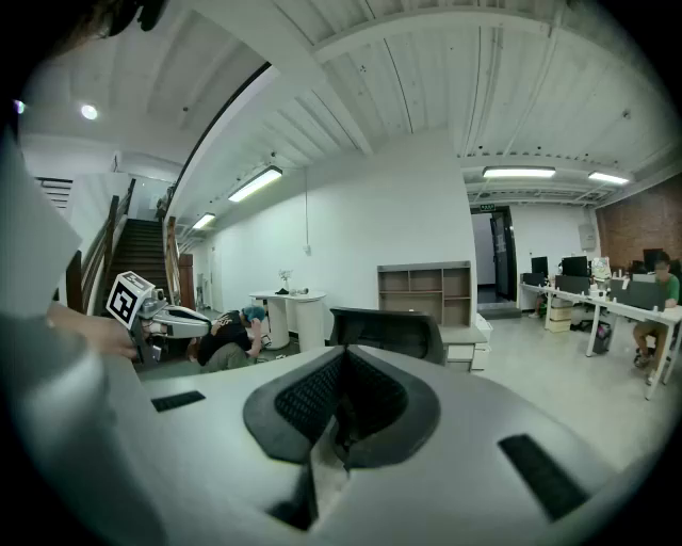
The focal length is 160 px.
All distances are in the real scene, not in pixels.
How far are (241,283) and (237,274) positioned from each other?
0.912 ft

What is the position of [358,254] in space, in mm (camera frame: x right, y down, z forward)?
(191, -180, 1911)

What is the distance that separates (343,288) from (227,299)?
341.7 centimetres

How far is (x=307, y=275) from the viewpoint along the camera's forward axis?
2.28m

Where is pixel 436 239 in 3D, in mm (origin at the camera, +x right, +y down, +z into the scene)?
(957, -306, 1496)

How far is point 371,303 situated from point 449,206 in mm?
1358

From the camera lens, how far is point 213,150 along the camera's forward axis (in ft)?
5.09

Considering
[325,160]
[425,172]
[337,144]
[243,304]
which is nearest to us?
[425,172]

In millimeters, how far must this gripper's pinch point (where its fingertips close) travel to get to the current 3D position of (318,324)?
1742

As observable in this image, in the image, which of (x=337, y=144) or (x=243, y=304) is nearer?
(x=337, y=144)

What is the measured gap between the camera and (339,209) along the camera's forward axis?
2041 millimetres

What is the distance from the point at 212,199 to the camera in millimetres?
2903

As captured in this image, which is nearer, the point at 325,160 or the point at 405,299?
the point at 405,299

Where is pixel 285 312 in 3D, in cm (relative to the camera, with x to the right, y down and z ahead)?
(-81.8, 62.1, 217.1)

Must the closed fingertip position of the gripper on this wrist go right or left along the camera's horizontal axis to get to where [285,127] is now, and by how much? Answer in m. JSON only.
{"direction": "left", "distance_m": 0.685}

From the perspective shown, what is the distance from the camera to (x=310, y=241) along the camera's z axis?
226.1cm

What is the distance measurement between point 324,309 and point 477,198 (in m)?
3.99

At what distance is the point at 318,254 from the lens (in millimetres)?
2197

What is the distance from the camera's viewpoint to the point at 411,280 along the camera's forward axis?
1.57 metres

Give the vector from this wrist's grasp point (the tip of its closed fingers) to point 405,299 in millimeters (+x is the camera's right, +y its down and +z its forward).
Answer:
(672, 263, 1517)

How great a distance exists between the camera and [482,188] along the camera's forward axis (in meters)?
2.44

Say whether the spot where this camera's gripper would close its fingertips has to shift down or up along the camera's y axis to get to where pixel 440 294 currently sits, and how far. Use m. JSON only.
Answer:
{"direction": "down", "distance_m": 0.202}

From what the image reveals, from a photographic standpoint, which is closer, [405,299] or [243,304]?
[405,299]

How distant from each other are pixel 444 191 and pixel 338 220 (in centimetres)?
130.3

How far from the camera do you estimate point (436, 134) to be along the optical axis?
1422 mm

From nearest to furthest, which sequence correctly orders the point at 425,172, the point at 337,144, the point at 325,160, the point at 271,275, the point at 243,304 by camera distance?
the point at 425,172
the point at 337,144
the point at 325,160
the point at 271,275
the point at 243,304

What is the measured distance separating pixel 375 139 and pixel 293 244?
6.294ft
